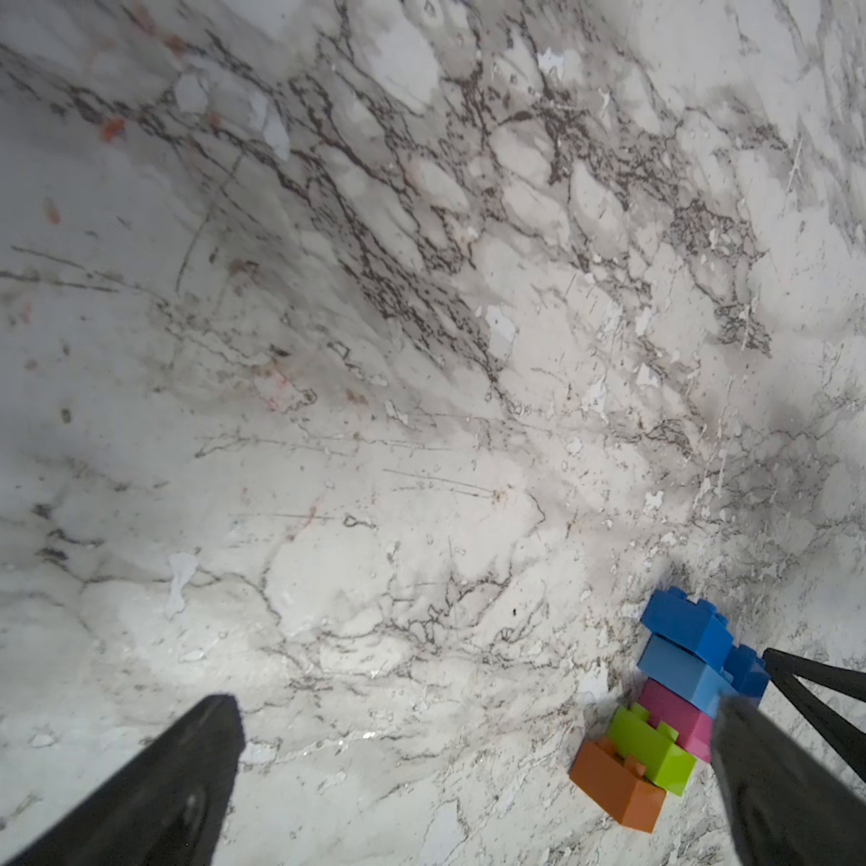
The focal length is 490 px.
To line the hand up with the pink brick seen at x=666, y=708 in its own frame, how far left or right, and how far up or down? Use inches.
The in-plane displacement from the gripper axis to the pink brick seen at x=666, y=708 amounts to 3.9in to the right and 5.3in down.
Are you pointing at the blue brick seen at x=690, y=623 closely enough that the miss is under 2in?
no
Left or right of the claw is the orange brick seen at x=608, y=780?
In this image, the orange brick seen at x=608, y=780 sits on the gripper's right.
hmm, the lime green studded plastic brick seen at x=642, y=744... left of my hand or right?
The lime green studded plastic brick seen at x=642, y=744 lies to the gripper's right.
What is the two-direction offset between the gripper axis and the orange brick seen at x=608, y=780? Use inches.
Aligning the claw with the orange brick seen at x=608, y=780 in the gripper's own frame takes 2.6in to the right and 5.8in down.
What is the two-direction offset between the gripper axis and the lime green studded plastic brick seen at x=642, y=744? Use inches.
The alignment correction needed for the lime green studded plastic brick seen at x=642, y=744 in the gripper's frame is 3.3in to the right and 5.5in down.
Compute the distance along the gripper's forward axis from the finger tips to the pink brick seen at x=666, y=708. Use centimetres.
The pink brick seen at x=666, y=708 lies ahead of the gripper tips, along the gripper axis, by 10.0cm.
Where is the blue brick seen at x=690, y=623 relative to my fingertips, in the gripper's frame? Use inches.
The TCP reaches the blue brick seen at x=690, y=623 after a tool-frame translation of 4.3in to the right, 3.8in down and 4.5in forward.
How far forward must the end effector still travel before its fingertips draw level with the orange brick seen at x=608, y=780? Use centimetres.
The forward offset of the orange brick seen at x=608, y=780 from the gripper's fingertips along the tool axis is 7.4cm.
